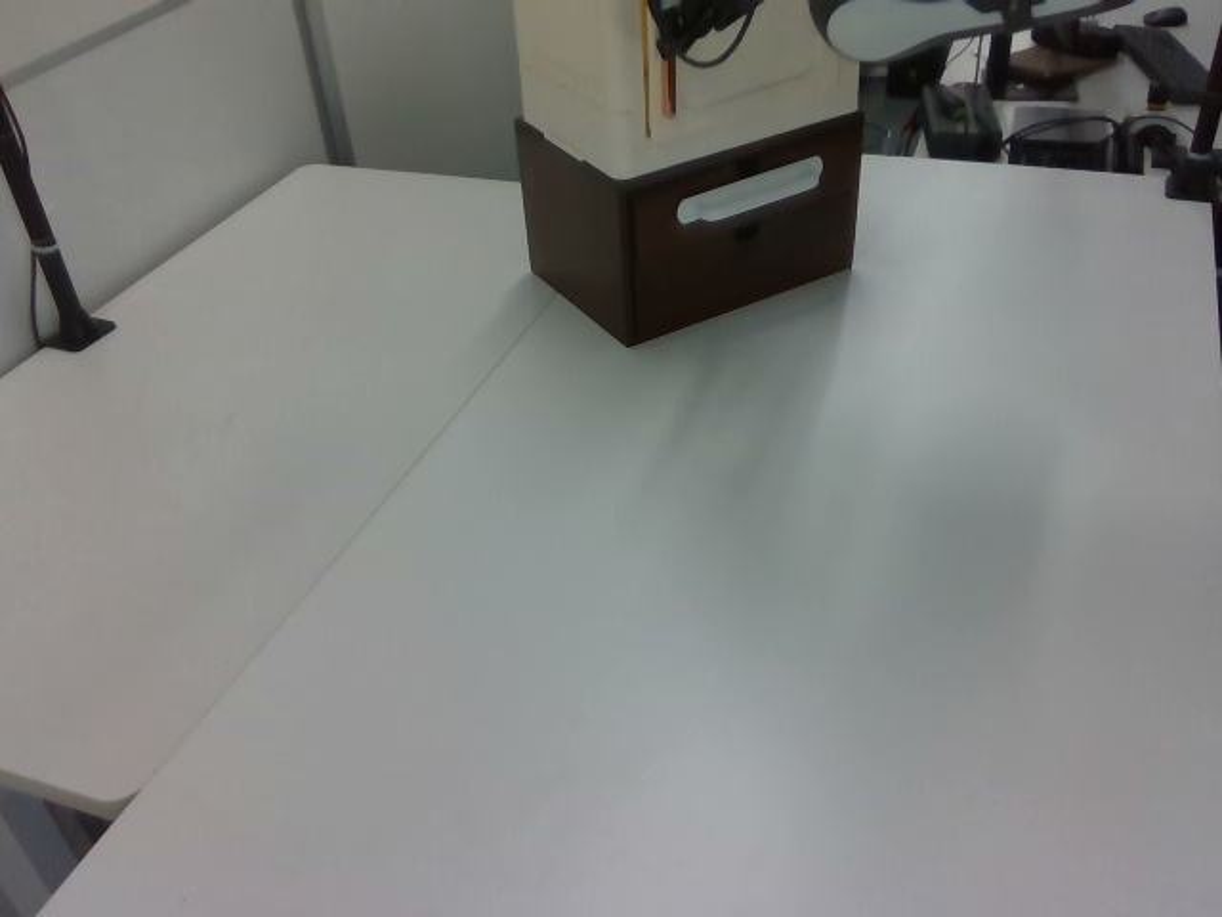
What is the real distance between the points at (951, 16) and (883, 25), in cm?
5.2
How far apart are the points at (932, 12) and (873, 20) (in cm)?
4.5
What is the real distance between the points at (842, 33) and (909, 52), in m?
0.059
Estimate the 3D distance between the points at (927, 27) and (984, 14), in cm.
4.4
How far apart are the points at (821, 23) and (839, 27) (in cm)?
1.9
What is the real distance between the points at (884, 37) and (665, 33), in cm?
27.5
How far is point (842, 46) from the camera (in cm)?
95.1
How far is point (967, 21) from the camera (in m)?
0.912
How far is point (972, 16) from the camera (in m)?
0.906
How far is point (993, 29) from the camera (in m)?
0.918
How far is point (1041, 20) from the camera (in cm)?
90.3
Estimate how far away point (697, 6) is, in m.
1.108
